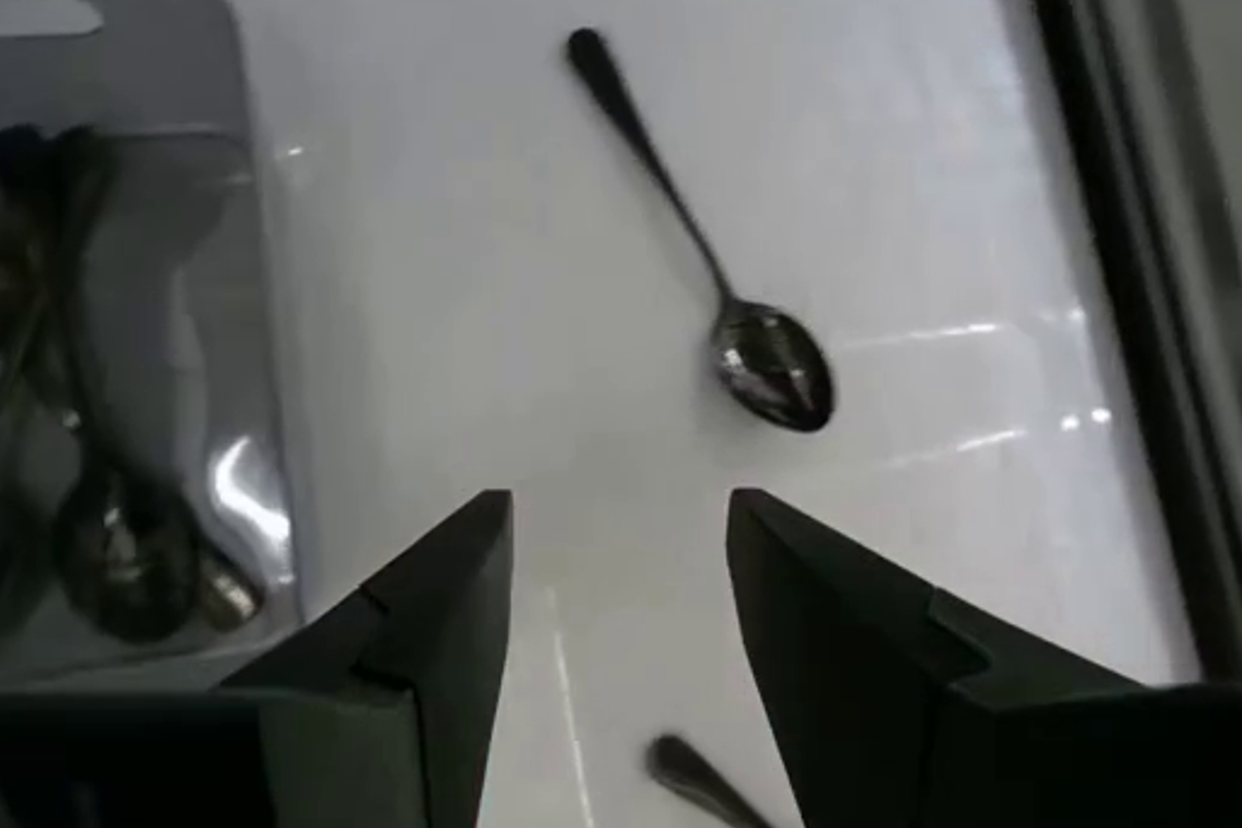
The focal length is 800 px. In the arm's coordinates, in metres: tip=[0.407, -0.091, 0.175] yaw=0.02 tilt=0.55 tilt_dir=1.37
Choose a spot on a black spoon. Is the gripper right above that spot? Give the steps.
Black spoon: at (771, 364)
Going straight down, the gripper lands at: (534, 537)
Error right in the image ≈ 0.083 m
Error up in the image ≈ 0.060 m
Image right, in the arm's axes = (cos(yaw), sin(yaw)) = (cos(0.02), sin(0.02)) = (1.000, 0.020)
Image up, in the arm's axes = (-sin(yaw), cos(yaw)) = (-0.020, 1.000)
Move = error right · image right + error up · image up = 0.083 · (1.000, 0.020) + 0.060 · (-0.020, 1.000) = (0.082, 0.062) m
New position = tip + move = (0.407, -0.091) + (0.082, 0.062) = (0.489, -0.029) m
Length of the move = √(0.082² + 0.062²) = 0.103 m
Lined up (within 0.02 m)? 0.103 ≥ 0.02, so no
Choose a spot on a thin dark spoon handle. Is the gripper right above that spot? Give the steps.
Thin dark spoon handle: at (587, 49)
Going straight down, the gripper lands at: (534, 537)
Error right in the image ≈ 0.018 m
Error up in the image ≈ 0.181 m
Image right, in the arm's axes = (cos(yaw), sin(yaw)) = (cos(0.02), sin(0.02)) = (1.000, 0.020)
Image up, in the arm's axes = (-sin(yaw), cos(yaw)) = (-0.020, 1.000)
Move = error right · image right + error up · image up = 0.018 · (1.000, 0.020) + 0.181 · (-0.020, 1.000) = (0.014, 0.181) m
New position = tip + move = (0.407, -0.091) + (0.014, 0.181) = (0.421, 0.090) m
Length of the move = √(0.014² + 0.181²) = 0.182 m
Lined up (within 0.02 m)? 0.182 ≥ 0.02, so no
